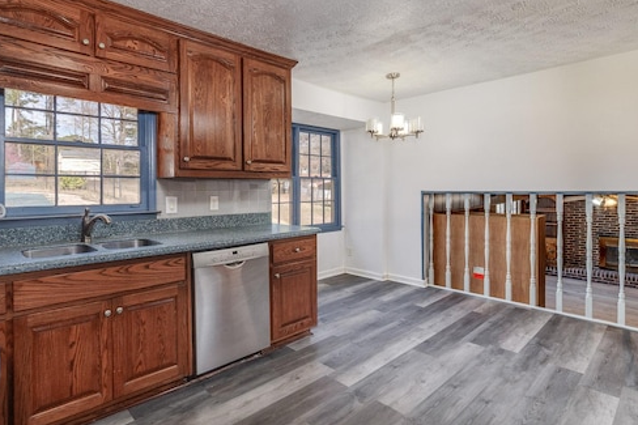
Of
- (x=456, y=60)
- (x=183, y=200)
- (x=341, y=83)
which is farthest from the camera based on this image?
(x=341, y=83)

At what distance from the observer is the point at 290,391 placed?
226cm

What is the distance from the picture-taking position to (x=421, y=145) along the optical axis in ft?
14.8

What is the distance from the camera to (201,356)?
2.30m

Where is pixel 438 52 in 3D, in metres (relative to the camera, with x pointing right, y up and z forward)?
(1.01, 1.36, 3.14)

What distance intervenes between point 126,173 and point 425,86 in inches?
128

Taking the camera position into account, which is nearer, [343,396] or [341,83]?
[343,396]

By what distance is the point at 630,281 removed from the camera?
6.86 m

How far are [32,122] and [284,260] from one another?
6.24 feet

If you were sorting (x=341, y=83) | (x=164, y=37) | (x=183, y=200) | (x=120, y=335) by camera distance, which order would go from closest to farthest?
(x=120, y=335)
(x=164, y=37)
(x=183, y=200)
(x=341, y=83)

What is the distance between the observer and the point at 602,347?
2.97m

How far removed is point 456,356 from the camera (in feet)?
9.11

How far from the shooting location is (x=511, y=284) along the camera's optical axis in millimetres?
4079

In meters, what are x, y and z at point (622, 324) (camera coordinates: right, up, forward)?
(2.64, -0.98, 3.38)

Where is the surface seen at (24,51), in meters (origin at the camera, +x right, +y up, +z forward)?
(-1.58, 0.86, 1.82)

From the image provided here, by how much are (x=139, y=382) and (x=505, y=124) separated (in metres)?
3.98

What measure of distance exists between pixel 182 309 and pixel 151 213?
840 mm

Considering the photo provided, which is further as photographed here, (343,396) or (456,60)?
(456,60)

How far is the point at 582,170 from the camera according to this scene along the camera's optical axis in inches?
138

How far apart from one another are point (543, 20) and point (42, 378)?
371 cm

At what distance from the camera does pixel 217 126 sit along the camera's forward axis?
8.79 feet

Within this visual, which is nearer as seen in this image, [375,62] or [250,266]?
[250,266]

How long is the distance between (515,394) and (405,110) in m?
3.35
